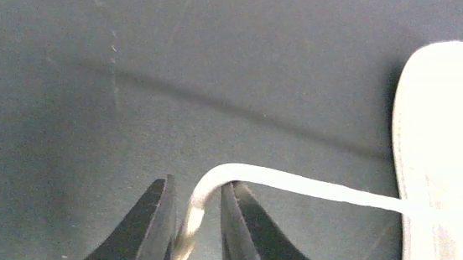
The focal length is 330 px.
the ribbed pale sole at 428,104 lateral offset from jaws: 17.5 cm right
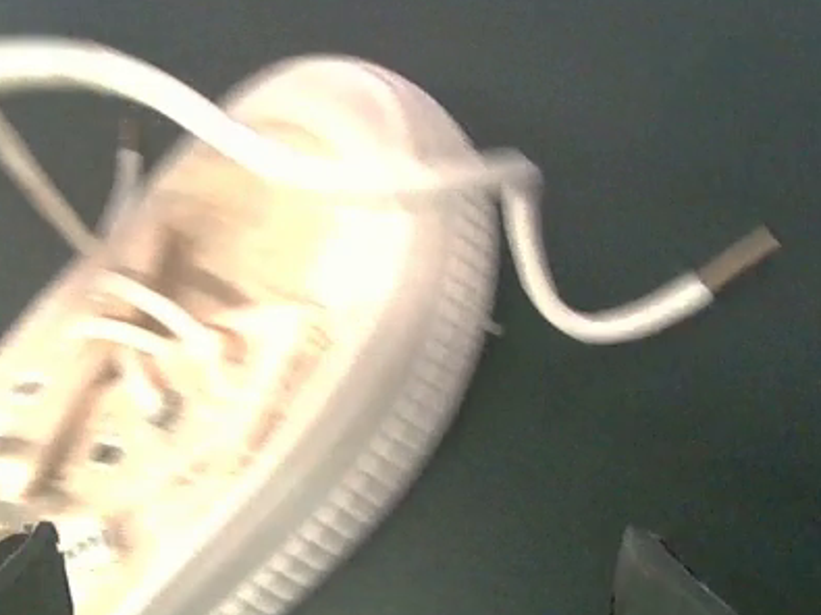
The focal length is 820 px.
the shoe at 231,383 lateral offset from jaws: 2.3 cm left
